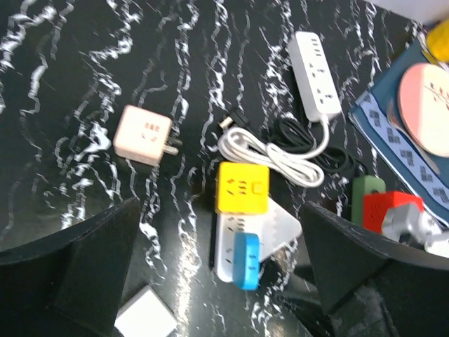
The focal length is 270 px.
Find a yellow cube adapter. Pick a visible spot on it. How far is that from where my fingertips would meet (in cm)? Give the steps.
Where the fingertips would meet: pixel (221, 206), depth ≈ 14.9 cm
Yellow cube adapter: pixel (243, 182), depth ≈ 32.8 cm
Ahead = object depth - fingertip depth = 32.8 - 14.9 = 17.9 cm
Right of the fingertips ≈ 2.4 cm
Down from the fingertips ≈ -0.5 cm
Straight-line distance = √(ahead² + right² + down²) = √(17.9² + 2.4² + (-0.5)²) = 18.1 cm
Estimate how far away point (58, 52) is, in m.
0.374
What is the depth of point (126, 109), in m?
0.334
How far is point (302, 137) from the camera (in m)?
0.443
